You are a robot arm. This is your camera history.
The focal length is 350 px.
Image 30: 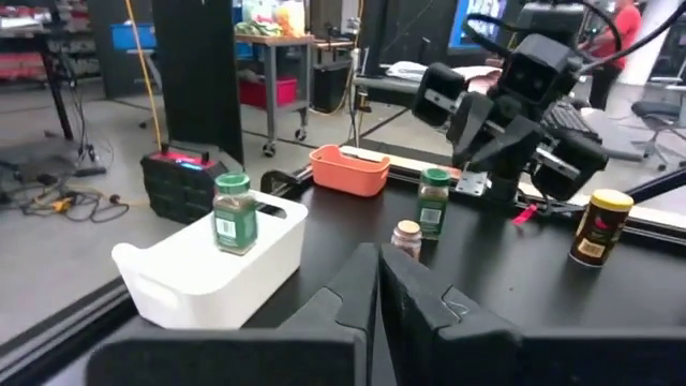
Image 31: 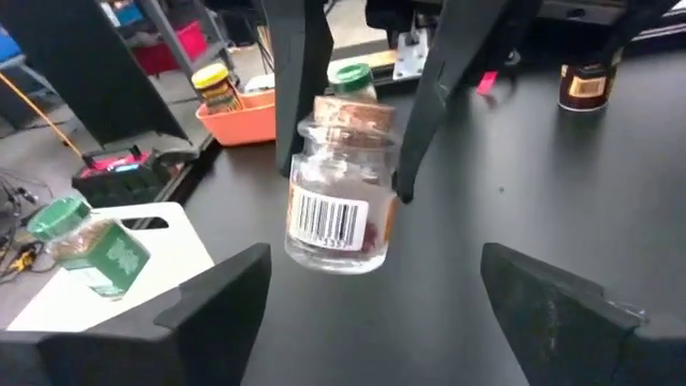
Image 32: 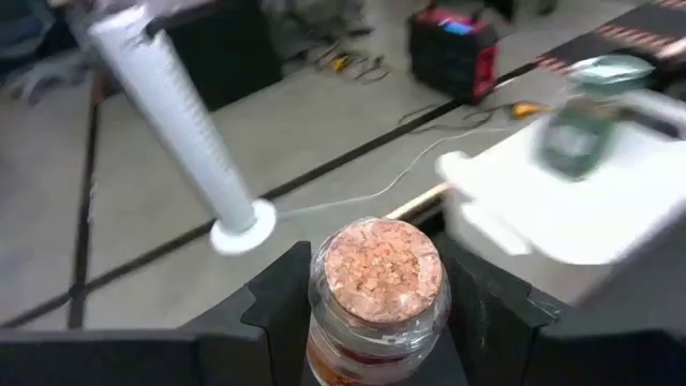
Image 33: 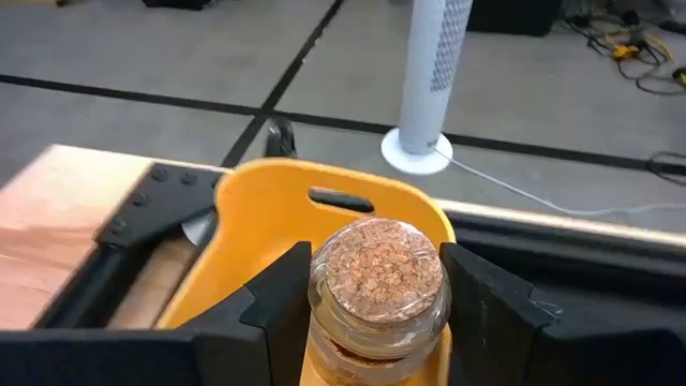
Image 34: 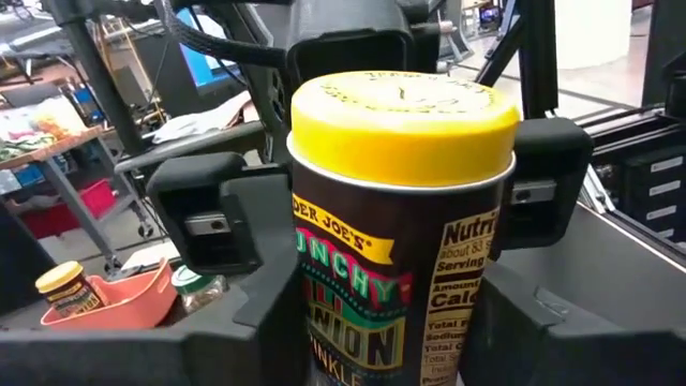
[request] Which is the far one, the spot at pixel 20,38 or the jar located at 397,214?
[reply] The spot at pixel 20,38.
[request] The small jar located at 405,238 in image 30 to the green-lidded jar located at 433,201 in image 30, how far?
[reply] 93 millimeters.
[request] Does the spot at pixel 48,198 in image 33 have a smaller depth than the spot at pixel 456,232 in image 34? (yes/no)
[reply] No.
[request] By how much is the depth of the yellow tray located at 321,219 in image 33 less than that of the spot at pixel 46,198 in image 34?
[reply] 2307 millimeters.
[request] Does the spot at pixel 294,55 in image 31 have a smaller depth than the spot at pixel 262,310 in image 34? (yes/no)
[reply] No.
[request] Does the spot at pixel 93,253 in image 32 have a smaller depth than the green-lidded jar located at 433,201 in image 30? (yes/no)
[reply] No.
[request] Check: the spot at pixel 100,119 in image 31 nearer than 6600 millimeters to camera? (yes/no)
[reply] Yes.
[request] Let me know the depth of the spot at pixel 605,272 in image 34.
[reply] 338 millimeters.
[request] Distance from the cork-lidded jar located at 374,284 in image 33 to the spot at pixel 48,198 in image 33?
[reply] 254 millimeters.
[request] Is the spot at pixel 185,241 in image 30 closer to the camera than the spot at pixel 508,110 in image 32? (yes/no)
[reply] Yes.
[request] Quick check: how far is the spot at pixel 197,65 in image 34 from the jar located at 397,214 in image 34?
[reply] 899 millimeters.
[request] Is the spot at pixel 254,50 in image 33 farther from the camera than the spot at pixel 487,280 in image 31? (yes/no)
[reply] Yes.
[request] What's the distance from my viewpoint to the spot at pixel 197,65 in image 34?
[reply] 825 millimeters.
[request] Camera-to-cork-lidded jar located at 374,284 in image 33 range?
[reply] 85 millimeters.
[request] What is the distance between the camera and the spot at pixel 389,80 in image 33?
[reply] 1822 millimeters.
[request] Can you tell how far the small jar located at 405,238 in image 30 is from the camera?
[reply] 467 millimeters.
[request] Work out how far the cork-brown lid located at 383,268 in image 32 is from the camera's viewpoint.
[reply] 88 millimeters.
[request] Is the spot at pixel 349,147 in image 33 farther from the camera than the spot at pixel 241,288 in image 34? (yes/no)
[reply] Yes.
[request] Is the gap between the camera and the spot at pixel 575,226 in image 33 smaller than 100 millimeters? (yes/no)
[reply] No.
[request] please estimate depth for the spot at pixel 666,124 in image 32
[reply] 298 millimeters.
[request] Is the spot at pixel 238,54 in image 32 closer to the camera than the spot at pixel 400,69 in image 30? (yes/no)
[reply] No.
